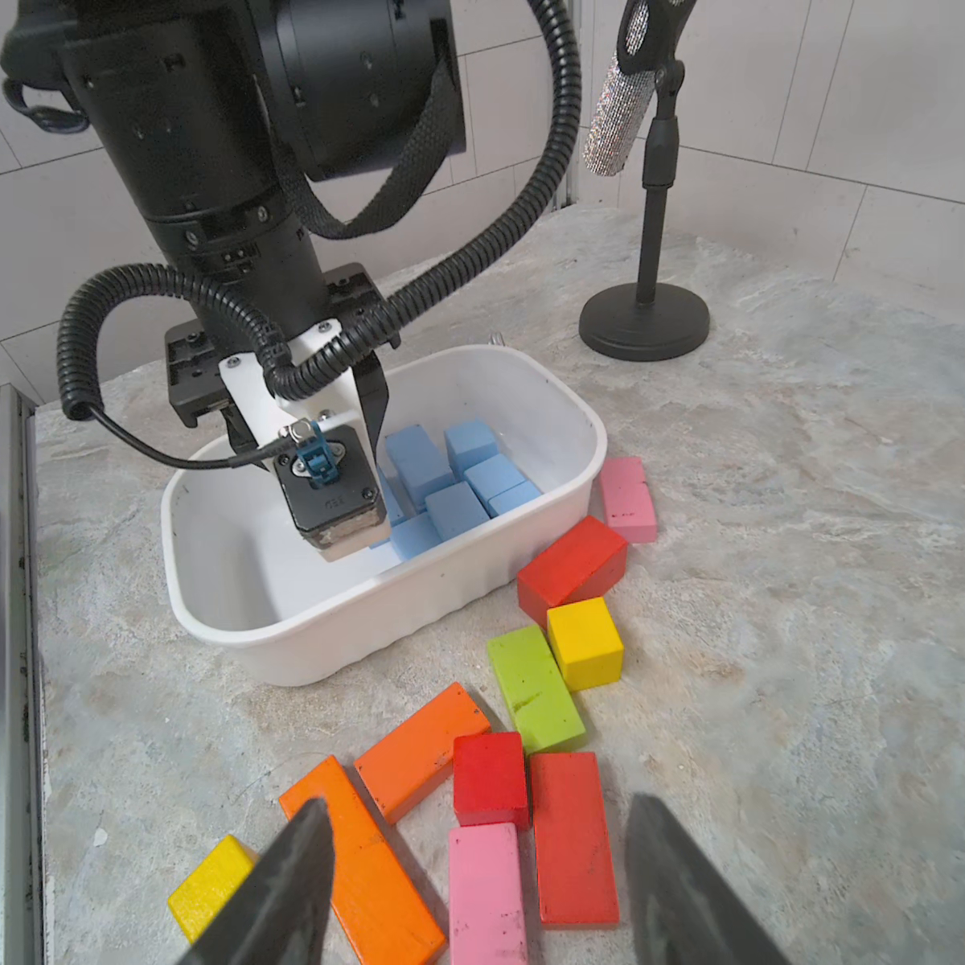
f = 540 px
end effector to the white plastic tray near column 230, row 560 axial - 23.3 cm
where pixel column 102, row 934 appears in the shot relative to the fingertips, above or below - below
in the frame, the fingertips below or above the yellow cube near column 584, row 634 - below
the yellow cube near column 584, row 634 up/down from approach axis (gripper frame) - 8.2 cm down
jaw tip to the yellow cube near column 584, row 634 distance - 17.9 cm
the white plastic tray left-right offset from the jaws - 16.0 cm to the left
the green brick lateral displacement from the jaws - 2.9 cm to the right
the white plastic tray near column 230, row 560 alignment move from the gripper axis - 16.0 cm to the left, then 9.3 cm down
